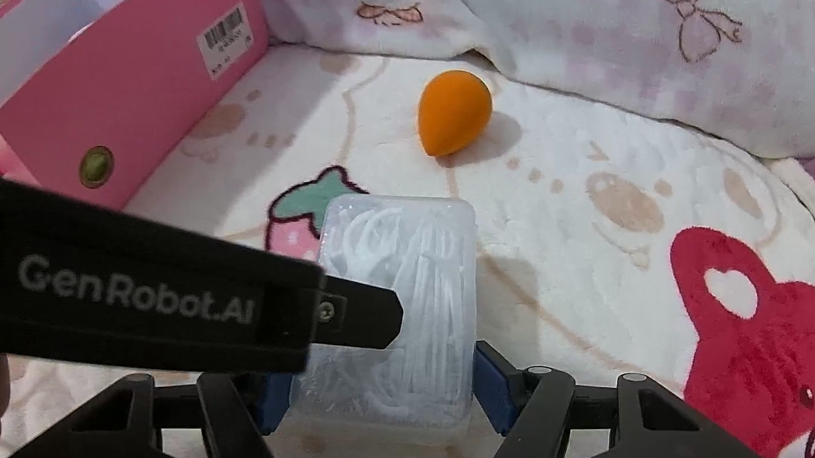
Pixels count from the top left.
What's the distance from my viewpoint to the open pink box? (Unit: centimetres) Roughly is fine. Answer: about 17 cm
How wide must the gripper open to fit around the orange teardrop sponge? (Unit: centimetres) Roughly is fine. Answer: about 3 cm
